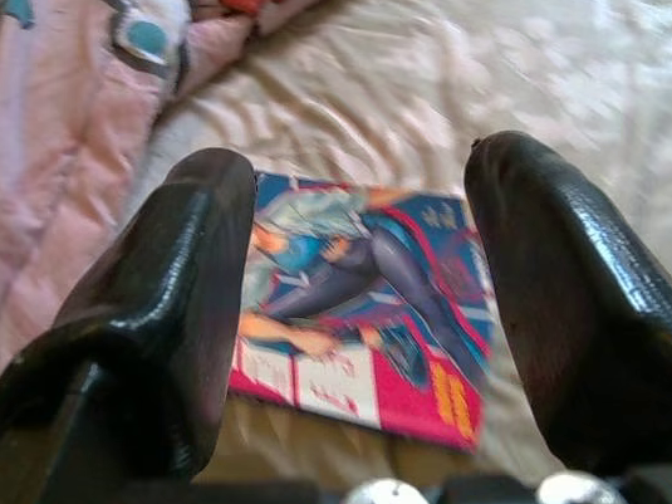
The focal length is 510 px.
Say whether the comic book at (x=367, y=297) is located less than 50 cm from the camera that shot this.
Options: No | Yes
Yes
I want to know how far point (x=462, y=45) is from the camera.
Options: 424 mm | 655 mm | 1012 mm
424 mm
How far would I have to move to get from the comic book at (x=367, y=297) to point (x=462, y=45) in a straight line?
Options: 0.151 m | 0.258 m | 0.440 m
0.258 m
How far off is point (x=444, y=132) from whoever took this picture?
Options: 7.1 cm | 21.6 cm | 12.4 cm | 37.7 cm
37.7 cm
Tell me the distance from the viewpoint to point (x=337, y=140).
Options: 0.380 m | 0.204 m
0.380 m
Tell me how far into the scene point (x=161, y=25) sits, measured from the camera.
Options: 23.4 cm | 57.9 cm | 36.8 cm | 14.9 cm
36.8 cm
